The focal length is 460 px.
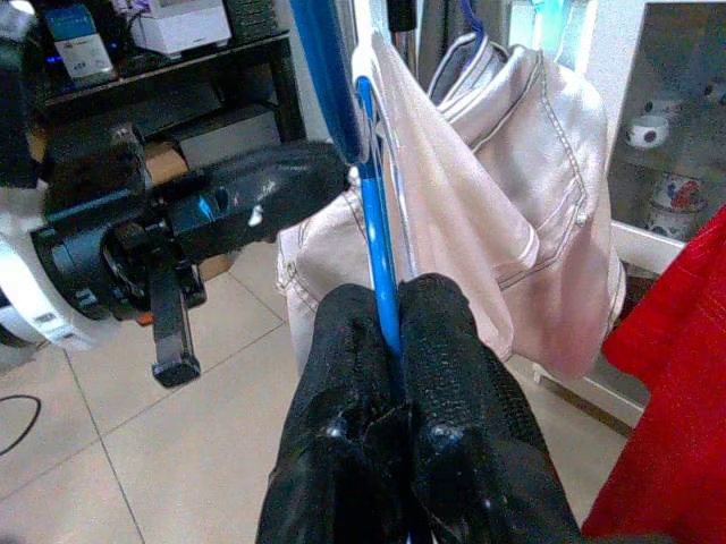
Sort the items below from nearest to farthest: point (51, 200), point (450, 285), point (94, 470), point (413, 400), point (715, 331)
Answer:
point (413, 400)
point (450, 285)
point (51, 200)
point (715, 331)
point (94, 470)

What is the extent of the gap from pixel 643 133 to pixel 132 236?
0.74m

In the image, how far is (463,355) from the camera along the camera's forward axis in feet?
0.22

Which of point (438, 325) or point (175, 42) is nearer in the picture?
point (438, 325)

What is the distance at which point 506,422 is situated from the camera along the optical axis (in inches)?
2.43

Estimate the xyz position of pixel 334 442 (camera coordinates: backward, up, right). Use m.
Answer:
(-0.058, -0.022, -0.004)

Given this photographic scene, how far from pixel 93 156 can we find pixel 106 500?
1053 mm

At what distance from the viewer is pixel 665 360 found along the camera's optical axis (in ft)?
1.31

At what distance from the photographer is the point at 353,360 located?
7.0 cm

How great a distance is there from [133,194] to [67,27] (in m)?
1.34

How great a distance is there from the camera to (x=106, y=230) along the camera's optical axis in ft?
0.47

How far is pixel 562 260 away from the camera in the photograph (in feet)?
1.24

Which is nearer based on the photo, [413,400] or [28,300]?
[413,400]

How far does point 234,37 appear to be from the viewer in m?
1.28

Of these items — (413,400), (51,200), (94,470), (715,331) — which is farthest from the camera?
(94,470)

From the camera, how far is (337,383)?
66 millimetres

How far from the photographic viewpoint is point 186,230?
15.3cm

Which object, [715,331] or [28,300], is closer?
[28,300]

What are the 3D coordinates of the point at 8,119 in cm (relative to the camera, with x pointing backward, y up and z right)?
(-11.5, 3.8, -9.0)

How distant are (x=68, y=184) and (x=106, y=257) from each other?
0.087 ft

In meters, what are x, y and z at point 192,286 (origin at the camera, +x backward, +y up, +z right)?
(-0.172, -0.007, -0.065)

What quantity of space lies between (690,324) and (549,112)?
19.6cm

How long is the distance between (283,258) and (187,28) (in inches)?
46.99
